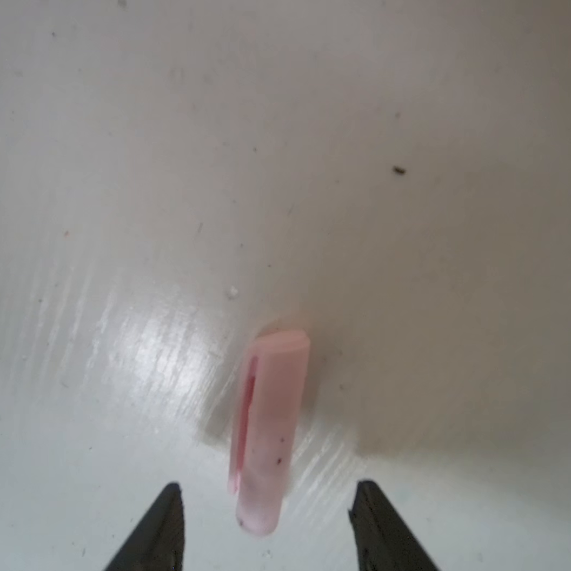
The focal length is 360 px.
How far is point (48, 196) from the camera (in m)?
0.09
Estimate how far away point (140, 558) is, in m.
0.07
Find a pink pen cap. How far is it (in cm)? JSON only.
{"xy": [279, 352], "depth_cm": 9.2}
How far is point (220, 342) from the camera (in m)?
0.10
